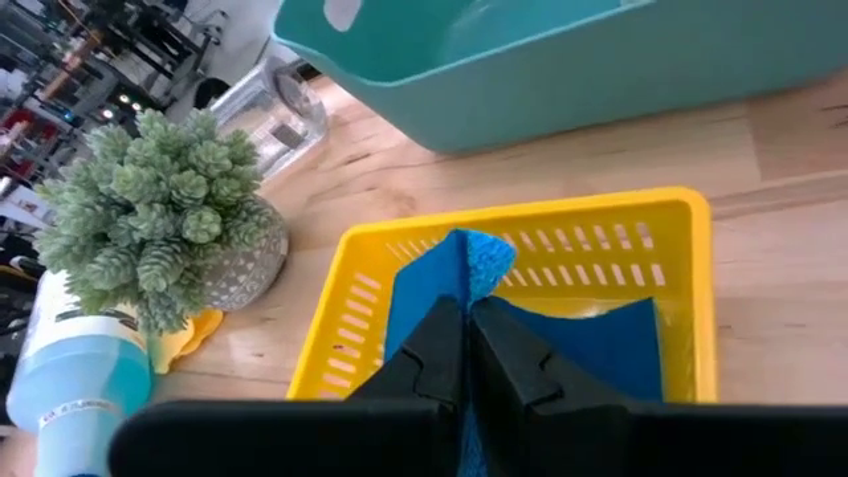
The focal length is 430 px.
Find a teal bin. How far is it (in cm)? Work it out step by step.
Position in the image: (486, 73)
Edges: (329, 76), (819, 76)
Size in pixels = 819 - 329 = 490 px
True size ≈ 21.6 cm
Depth = focal length * true size / size in pixels = 430 * 21.6 / 490 = 19.0 cm
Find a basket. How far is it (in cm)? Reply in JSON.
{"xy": [614, 247], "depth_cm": 15.2}
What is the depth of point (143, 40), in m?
4.496
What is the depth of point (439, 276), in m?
0.110
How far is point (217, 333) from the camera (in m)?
0.350
